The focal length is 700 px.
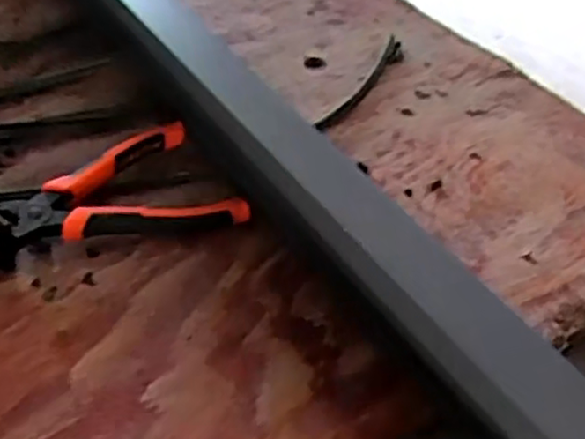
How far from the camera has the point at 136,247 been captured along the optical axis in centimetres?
42.0

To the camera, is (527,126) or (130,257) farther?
(527,126)

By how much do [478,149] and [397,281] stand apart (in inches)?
9.87

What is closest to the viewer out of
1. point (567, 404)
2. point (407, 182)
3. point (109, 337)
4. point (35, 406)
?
point (567, 404)

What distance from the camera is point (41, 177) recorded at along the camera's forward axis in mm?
460

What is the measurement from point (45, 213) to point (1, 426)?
128mm

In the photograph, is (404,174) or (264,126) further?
(404,174)

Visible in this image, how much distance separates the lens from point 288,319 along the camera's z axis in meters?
0.397

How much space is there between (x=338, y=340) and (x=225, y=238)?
3.92 inches

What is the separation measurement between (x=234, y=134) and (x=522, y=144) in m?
0.268

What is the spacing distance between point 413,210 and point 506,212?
0.217 feet

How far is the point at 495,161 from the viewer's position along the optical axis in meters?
0.529

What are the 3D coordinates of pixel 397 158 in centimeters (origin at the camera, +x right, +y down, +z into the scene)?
(7.8, -4.5, 51.9)

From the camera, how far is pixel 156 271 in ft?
1.351

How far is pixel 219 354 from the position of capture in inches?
14.71

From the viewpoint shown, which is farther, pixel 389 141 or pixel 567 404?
pixel 389 141

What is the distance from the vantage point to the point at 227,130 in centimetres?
39.0

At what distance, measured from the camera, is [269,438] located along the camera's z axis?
34.1 centimetres

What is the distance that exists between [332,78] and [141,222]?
25.2 centimetres

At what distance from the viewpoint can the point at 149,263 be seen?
0.415 meters

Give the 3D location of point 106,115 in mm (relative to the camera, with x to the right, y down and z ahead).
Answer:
(-138, -77, 509)

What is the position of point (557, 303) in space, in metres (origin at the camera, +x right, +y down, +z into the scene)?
(0.159, 0.051, 0.428)

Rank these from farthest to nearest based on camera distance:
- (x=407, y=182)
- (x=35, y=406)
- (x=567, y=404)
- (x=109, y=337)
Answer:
(x=407, y=182) → (x=109, y=337) → (x=35, y=406) → (x=567, y=404)
